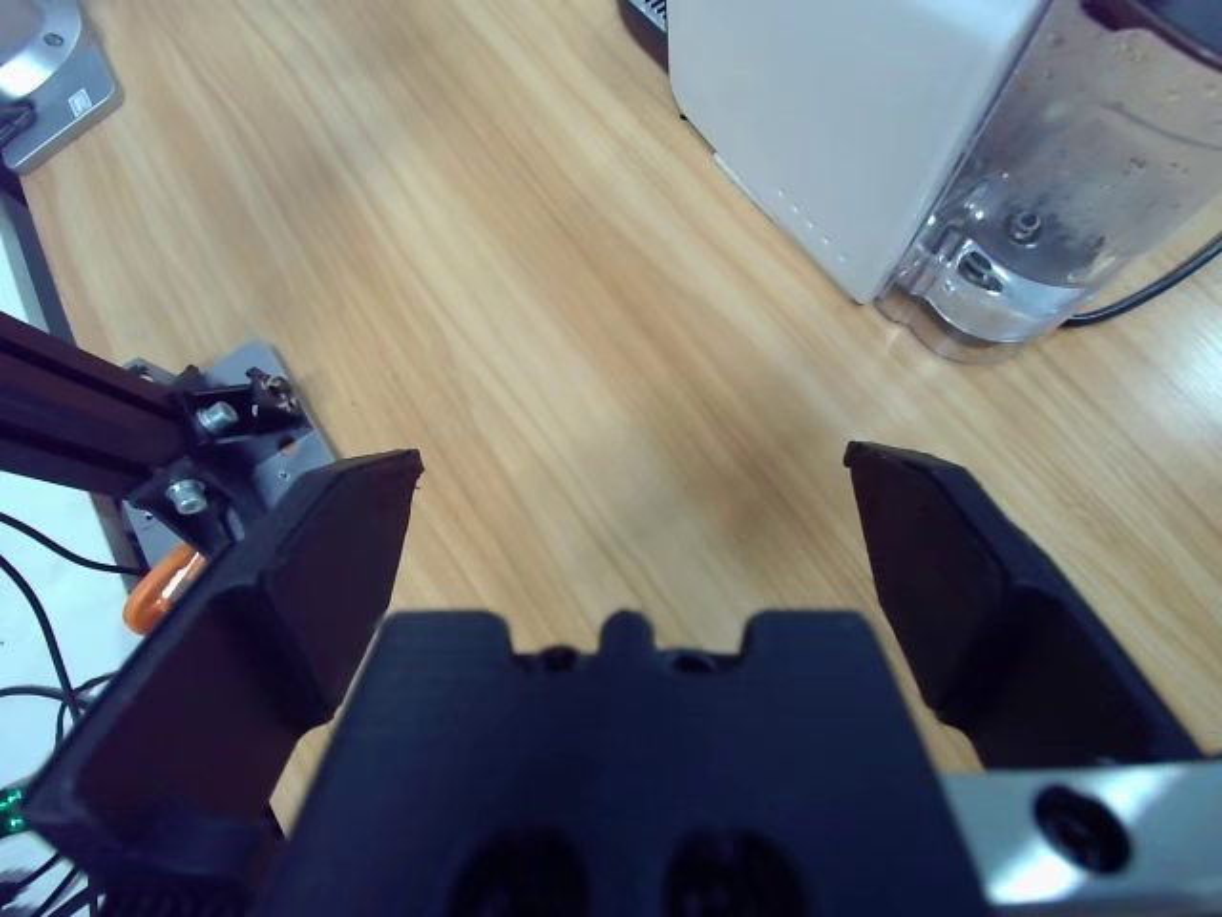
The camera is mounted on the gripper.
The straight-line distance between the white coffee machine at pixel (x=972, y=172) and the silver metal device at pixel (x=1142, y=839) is 22.7cm.
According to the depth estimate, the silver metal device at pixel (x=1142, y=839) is 4.4cm from the camera.
